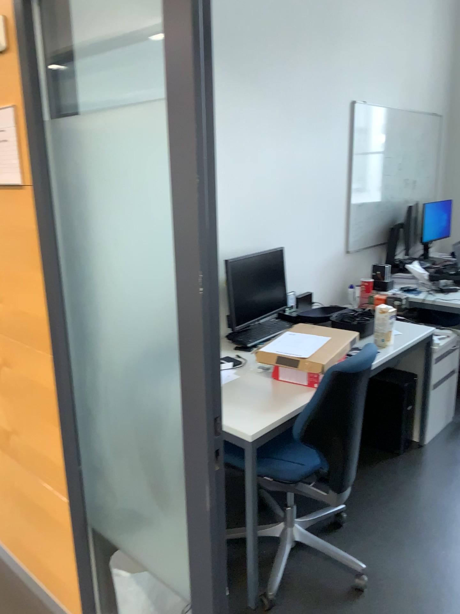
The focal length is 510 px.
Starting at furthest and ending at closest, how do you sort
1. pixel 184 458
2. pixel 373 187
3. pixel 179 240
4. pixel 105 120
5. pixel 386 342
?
1. pixel 373 187
2. pixel 386 342
3. pixel 105 120
4. pixel 184 458
5. pixel 179 240

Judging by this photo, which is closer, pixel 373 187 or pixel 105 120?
pixel 105 120

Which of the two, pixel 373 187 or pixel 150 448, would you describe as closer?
pixel 150 448

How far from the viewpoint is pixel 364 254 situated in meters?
3.90

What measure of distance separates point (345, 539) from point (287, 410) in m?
0.80

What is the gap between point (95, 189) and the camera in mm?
1243

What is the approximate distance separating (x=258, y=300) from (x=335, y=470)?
106 centimetres

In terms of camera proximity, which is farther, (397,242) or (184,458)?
(397,242)

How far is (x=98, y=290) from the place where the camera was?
1273mm

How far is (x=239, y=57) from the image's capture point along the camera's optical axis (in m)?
2.57

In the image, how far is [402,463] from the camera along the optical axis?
2.87 meters

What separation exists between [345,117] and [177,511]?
9.69ft

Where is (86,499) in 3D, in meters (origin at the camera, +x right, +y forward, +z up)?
(-0.46, 1.64, -0.64)

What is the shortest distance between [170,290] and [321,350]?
120cm

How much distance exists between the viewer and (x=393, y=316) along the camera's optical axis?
3.25 m

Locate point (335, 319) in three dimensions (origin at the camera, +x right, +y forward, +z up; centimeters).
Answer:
(58, 279, -10)

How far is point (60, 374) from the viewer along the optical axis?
1507 mm

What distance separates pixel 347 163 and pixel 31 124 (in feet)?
8.50

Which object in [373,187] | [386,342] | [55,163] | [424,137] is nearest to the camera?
[55,163]

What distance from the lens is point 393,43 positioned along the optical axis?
3.67 meters

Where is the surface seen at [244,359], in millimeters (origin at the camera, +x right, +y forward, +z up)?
(68, 2242, -262)

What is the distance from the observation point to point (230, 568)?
6.75 feet

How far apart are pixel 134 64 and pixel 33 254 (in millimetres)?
985
